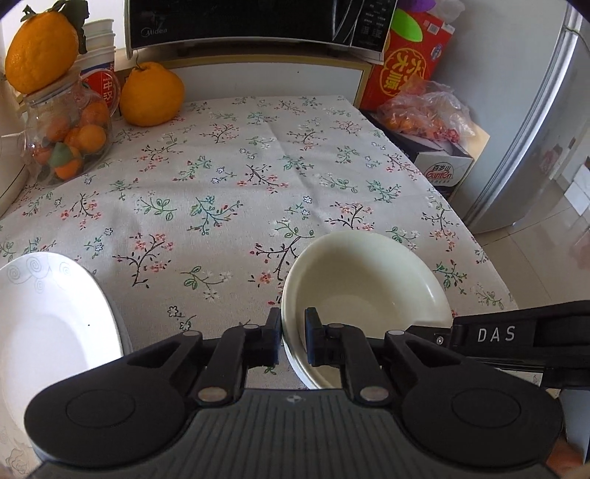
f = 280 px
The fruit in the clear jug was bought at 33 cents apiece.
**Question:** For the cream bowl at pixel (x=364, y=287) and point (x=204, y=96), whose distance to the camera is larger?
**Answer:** Point (x=204, y=96)

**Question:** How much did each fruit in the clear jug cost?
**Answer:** 33 cents

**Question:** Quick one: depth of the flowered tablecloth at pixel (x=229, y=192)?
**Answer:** Approximately 10.5 inches

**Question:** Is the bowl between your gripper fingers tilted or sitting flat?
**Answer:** The bowl is tilted up on its side.

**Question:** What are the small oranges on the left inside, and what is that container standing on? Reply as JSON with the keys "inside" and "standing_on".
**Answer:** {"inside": "clear glass jug", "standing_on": "table with a floral cloth"}

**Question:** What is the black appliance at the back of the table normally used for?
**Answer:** Heating up food

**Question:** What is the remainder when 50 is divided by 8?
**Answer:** 2

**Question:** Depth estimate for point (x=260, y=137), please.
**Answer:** Approximately 13.6 inches

